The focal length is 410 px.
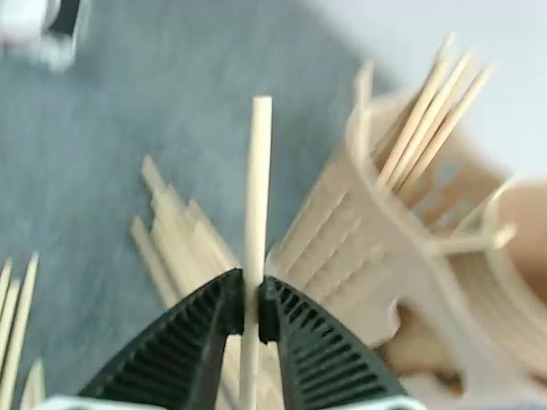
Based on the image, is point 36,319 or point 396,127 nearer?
point 396,127

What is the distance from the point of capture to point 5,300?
0.255 meters

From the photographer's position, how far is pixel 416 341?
0.679ft

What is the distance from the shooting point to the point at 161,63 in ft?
1.299

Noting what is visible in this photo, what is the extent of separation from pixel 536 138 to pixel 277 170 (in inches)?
10.27

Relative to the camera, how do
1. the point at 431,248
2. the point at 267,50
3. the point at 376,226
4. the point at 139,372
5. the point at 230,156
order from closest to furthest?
the point at 139,372
the point at 431,248
the point at 376,226
the point at 230,156
the point at 267,50

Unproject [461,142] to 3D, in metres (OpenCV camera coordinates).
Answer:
(0.101, -0.033, 0.220)

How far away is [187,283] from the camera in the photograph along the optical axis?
0.960 feet

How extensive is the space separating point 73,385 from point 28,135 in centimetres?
18.9

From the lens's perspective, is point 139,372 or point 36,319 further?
point 36,319

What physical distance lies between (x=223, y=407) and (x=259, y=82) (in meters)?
0.305

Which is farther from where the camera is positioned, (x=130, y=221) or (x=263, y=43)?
(x=263, y=43)

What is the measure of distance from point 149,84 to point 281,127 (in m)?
0.129

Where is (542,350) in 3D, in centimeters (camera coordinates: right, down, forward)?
(9.9, 5.4, 15.0)

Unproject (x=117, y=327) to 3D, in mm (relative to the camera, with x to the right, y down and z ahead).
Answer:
(-101, 79, 268)

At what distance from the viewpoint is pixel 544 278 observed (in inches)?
7.90

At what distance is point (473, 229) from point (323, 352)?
0.104m

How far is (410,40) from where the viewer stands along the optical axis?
44.1 cm

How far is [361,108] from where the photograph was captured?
196mm

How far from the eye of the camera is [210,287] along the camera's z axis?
0.114 metres

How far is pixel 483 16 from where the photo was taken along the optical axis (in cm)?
38.3

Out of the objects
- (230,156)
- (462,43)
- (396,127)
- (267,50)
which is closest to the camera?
(396,127)
